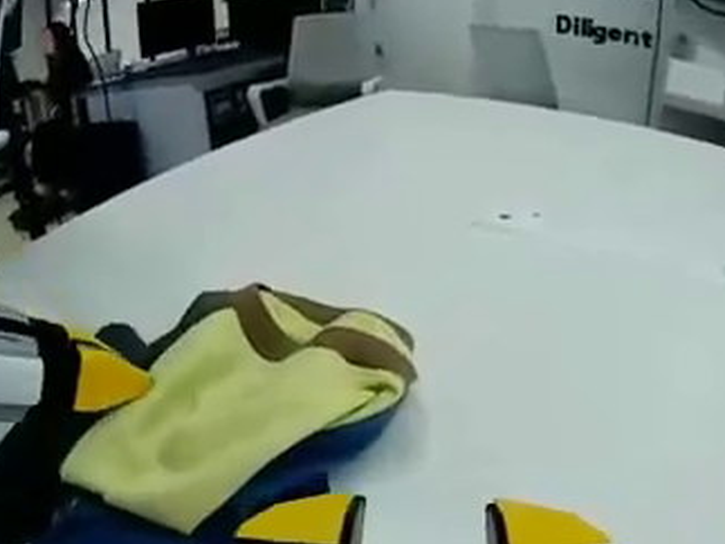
<question>Give the depth of the point at (658,147) relative to the camera.
Options: 68.7 cm | 125.1 cm</question>
<answer>68.7 cm</answer>
<question>What is the depth value of the point at (207,255)?
Options: 41.5 cm | 58.1 cm | 29.6 cm</question>
<answer>41.5 cm</answer>
<question>how far away is the point at (189,131) from the camera in this shot
Options: 295.5 cm | 200.2 cm</question>
<answer>200.2 cm</answer>
<question>depth from camera for the point at (380,144)
Options: 142.4 cm | 67.7 cm</question>
<answer>67.7 cm</answer>
<question>Compare the depth of the point at (111,113) and the point at (133,376); which is closer to the camera?
Options: the point at (133,376) | the point at (111,113)</question>
<answer>the point at (133,376)</answer>
<question>Tell me how far into the scene the point at (465,55) sits, measured from the camera.
Options: 143.9 cm | 218.3 cm</question>
<answer>218.3 cm</answer>
